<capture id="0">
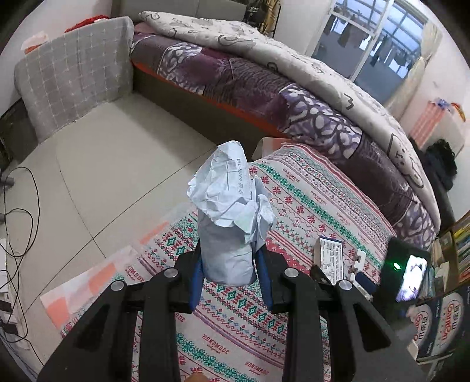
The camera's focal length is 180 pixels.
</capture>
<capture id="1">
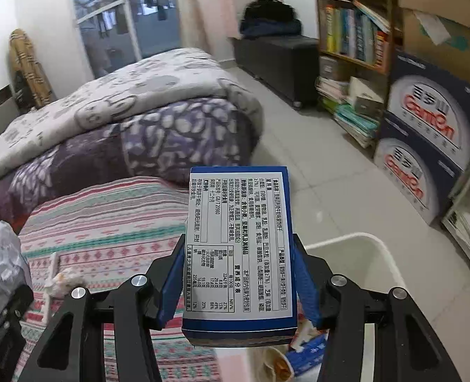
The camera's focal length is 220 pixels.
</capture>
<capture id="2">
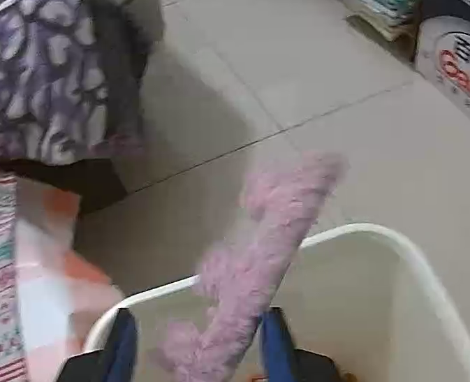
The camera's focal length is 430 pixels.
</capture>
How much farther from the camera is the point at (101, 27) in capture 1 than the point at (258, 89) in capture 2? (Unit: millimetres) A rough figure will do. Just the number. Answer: 754
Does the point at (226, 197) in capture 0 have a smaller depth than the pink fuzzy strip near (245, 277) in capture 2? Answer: yes
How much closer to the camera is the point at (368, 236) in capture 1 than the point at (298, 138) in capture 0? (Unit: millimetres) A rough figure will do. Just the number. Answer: 193
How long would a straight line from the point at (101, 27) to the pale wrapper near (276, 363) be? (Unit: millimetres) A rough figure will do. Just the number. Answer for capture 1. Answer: 3000
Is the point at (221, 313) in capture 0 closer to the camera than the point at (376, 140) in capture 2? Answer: yes
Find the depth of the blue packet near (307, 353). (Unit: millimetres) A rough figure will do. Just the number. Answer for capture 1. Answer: 327
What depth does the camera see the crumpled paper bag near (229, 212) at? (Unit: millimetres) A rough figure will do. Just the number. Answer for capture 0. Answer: 91
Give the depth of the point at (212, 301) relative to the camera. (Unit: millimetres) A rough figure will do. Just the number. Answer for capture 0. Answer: 200
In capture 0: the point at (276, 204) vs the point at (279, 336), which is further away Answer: point at (276, 204)
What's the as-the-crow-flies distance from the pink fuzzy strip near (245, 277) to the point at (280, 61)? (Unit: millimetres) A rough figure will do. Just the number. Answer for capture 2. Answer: 792
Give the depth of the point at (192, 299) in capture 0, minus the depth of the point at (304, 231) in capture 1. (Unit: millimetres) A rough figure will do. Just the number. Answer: -541
